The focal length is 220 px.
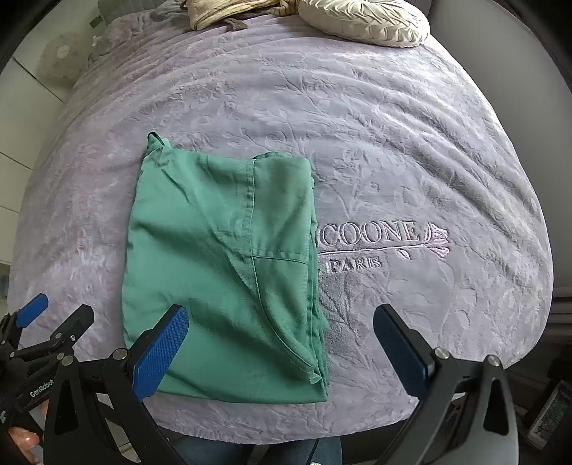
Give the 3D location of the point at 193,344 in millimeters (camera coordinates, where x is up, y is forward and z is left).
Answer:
(-106, 199, 93)

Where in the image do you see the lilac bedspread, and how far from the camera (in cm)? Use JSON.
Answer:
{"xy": [410, 150], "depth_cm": 26.3}

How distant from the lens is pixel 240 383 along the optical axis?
7.24 inches

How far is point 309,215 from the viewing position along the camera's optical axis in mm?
215

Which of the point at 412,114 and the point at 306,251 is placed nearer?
the point at 306,251

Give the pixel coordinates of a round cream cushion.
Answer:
[364,21]

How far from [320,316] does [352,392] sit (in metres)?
0.102

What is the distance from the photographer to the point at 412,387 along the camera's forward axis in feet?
0.208

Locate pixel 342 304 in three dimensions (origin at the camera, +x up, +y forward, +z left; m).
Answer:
(-0.066, 0.224, -0.065)

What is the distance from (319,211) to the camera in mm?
261

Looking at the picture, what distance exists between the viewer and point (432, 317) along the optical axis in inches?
8.39

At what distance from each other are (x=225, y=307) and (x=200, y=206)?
11.5 cm

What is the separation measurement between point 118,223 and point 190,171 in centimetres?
17.7

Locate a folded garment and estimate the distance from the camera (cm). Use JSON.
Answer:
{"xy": [222, 271], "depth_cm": 21.3}

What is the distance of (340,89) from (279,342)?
0.364m

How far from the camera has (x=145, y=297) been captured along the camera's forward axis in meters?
0.212

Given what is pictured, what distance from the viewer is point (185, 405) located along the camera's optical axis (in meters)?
0.216

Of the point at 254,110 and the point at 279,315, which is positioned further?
the point at 254,110

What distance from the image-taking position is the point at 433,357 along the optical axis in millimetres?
61
